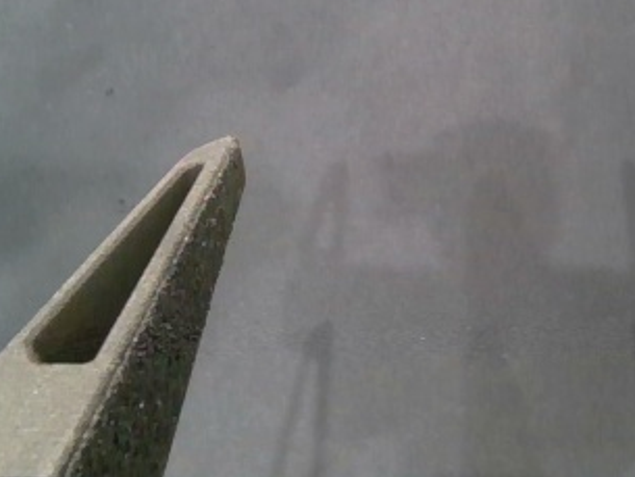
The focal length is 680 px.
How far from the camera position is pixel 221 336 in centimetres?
22.3

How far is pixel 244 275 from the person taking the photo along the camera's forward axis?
0.751ft

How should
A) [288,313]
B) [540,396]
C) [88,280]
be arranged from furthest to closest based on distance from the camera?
[288,313] > [540,396] > [88,280]

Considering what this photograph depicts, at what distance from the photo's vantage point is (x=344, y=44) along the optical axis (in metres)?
0.252

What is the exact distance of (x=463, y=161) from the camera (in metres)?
0.229

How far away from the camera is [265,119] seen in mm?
247

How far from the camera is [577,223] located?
21.4 centimetres

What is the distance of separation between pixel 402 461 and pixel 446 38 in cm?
14.9

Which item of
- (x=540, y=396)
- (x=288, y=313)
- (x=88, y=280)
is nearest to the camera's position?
(x=88, y=280)

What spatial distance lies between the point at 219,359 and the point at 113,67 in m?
0.119

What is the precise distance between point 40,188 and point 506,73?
16.9 cm

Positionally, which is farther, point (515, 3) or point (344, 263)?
point (515, 3)

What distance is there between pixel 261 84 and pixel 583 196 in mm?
123

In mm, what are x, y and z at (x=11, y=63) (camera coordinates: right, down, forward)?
(-113, -67, 273)

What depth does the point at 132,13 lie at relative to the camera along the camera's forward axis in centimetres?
27.2

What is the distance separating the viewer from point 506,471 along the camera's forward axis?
0.195 metres

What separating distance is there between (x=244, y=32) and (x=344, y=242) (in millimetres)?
94

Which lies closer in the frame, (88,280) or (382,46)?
(88,280)

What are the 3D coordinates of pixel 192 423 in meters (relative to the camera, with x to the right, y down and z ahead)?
(-0.036, 0.055, 0.216)

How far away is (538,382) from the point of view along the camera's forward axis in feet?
0.658

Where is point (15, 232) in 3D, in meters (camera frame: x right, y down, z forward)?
(-0.100, -0.003, 0.248)

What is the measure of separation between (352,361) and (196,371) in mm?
48

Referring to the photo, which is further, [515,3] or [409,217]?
[515,3]
